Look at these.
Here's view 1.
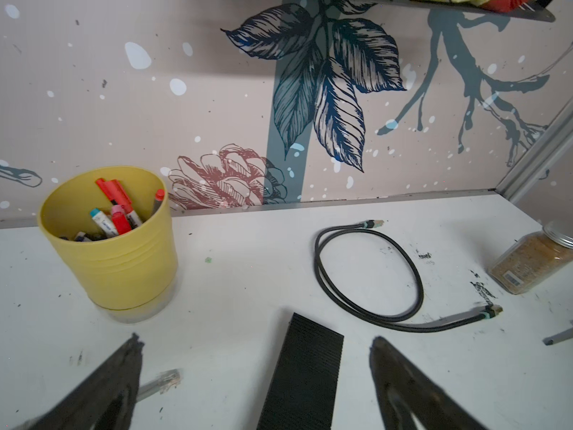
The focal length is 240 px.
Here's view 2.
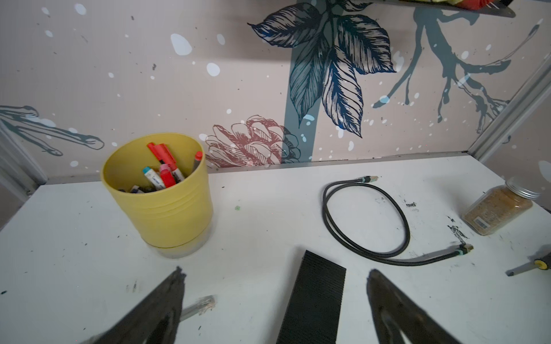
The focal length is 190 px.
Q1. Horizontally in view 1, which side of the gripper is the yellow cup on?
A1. left

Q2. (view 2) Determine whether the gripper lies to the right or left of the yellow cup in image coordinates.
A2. right

